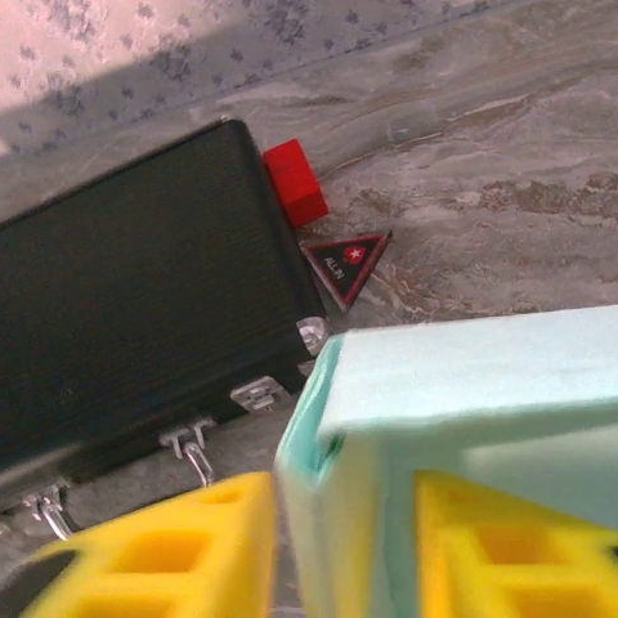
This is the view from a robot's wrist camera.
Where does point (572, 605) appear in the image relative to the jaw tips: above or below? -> below
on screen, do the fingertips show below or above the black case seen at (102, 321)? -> below
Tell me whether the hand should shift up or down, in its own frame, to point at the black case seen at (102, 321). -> down
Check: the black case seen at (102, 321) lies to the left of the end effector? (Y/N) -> Y
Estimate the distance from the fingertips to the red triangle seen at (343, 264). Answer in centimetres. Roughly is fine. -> 27cm
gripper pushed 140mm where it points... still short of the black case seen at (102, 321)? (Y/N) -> Y
